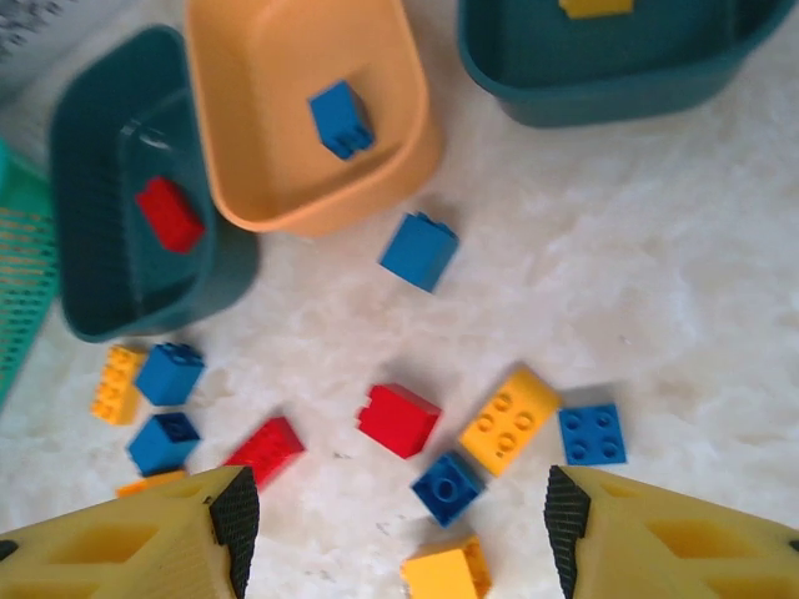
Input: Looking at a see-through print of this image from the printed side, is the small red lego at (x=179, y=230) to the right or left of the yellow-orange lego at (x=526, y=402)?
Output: Left.
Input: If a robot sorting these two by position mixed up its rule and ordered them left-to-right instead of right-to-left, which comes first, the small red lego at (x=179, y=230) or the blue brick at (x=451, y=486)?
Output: The small red lego.
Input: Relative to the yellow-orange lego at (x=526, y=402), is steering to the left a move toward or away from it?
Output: Away from.
